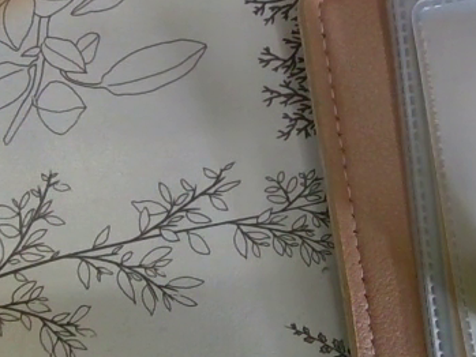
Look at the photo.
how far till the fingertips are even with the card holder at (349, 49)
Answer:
0.018 meters
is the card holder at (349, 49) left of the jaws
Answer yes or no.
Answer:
no
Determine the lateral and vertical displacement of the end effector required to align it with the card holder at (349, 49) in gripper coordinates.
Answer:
right: 0.020 meters, up: 0.040 meters
